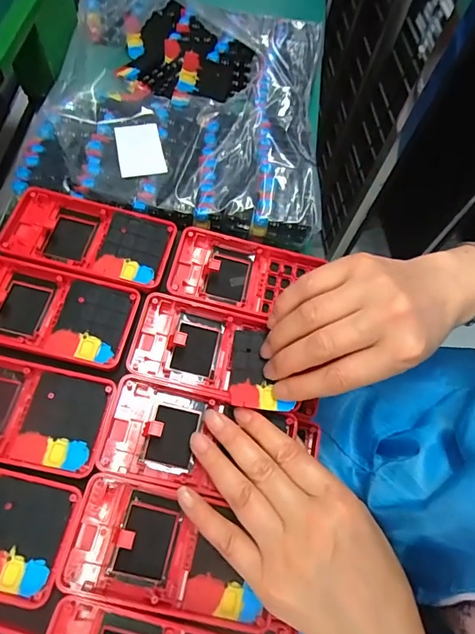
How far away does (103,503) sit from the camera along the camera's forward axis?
0.269 metres

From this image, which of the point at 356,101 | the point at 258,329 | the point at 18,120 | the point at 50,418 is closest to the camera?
the point at 50,418

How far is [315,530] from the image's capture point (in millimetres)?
243

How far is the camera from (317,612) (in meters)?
0.240

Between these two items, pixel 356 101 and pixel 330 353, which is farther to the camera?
pixel 356 101

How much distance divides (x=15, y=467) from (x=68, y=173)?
25.3cm

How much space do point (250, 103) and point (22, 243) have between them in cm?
27.8

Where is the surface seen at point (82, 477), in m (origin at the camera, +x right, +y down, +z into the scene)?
(-0.094, 0.097, 0.270)

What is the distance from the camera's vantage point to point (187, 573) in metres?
0.261

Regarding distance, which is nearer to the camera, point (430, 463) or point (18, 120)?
point (430, 463)

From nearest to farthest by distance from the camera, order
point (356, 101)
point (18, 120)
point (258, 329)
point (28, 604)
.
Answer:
1. point (28, 604)
2. point (258, 329)
3. point (18, 120)
4. point (356, 101)

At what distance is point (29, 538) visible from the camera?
257mm

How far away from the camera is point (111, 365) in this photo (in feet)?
0.982

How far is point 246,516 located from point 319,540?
43 mm

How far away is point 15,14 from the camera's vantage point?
0.447 m

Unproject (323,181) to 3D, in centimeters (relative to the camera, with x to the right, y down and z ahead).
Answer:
(21.0, -32.9, 105.1)

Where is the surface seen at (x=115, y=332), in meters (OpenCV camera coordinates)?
(-0.086, 0.011, 0.310)

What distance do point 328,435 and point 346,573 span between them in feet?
0.562

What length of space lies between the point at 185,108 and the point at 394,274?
314 mm

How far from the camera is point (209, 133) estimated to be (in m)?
0.435

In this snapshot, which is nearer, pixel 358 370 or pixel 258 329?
pixel 358 370

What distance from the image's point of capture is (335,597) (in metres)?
0.237

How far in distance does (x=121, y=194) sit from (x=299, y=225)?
164mm
